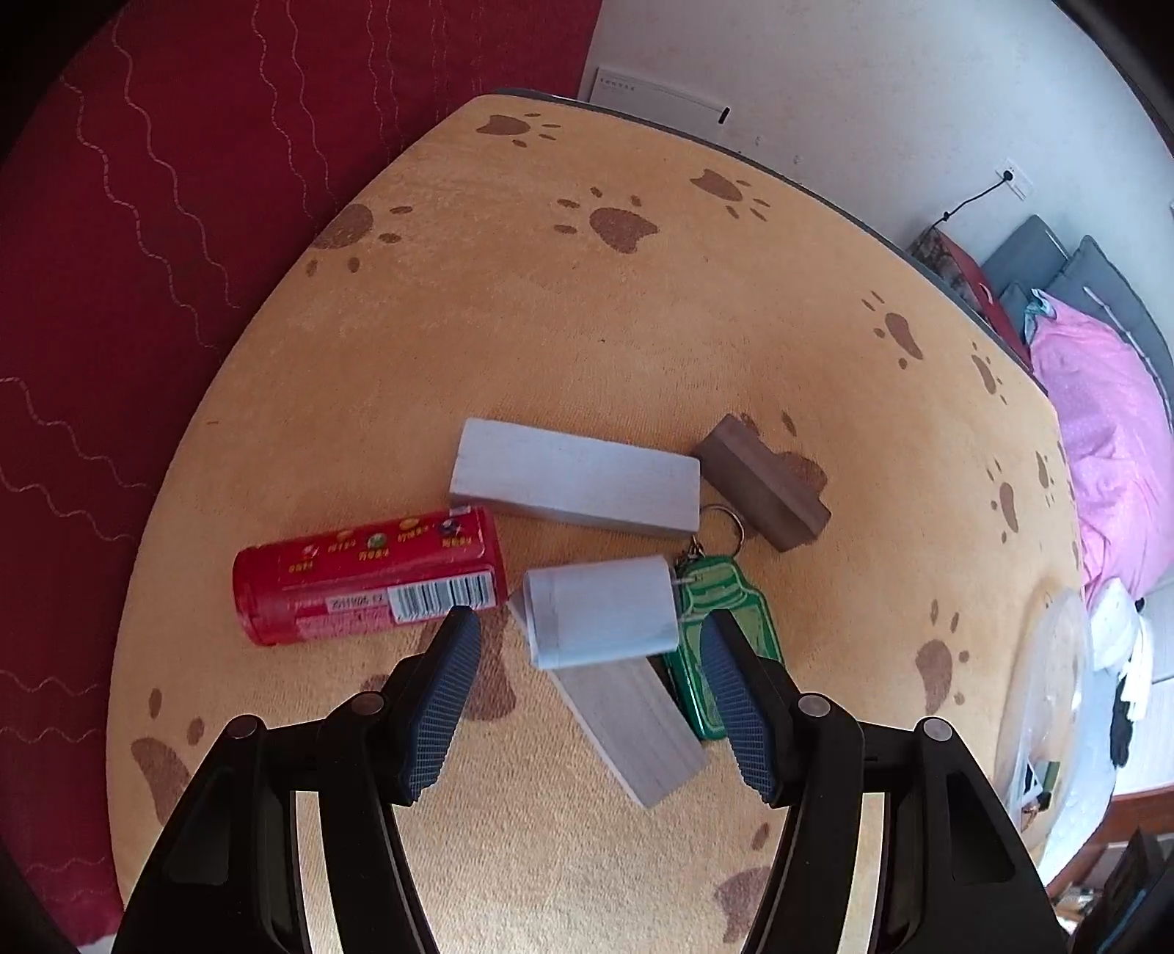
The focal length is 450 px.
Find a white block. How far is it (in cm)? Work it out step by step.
Pixel: (527, 472)
Edge pixels: (457, 458), (699, 501)
Apparent span = √((699 − 457)² + (501 − 458)²) = 246 px
True span ≈ 8.9 cm
Distance from the camera = focal length × true span / apparent span = 450 × 8.9 / 246 = 16.3 cm
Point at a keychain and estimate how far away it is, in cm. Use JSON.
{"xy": [706, 584], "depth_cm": 15.1}
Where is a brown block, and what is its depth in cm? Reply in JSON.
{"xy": [739, 465], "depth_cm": 16.4}
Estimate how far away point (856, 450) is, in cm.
21.1
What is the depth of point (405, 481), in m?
0.159
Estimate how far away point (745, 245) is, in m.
0.245
